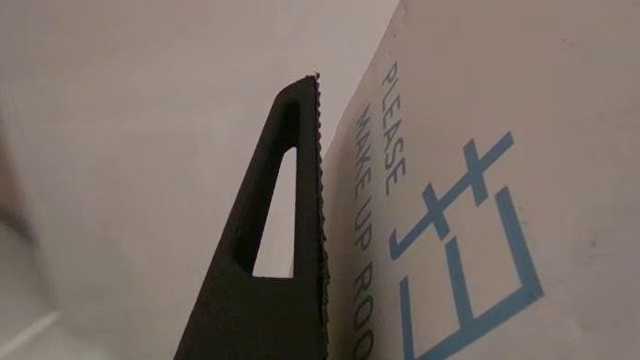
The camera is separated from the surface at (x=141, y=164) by 42 cm.
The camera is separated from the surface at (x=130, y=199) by 47 cm.
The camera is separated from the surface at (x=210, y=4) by 27 cm.
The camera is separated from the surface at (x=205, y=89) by 32 cm.
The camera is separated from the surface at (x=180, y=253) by 51 cm.
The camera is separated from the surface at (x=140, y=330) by 74 cm.
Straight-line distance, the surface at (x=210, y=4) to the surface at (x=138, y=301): 47 cm.
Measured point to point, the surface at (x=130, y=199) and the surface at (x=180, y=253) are 7 cm apart.
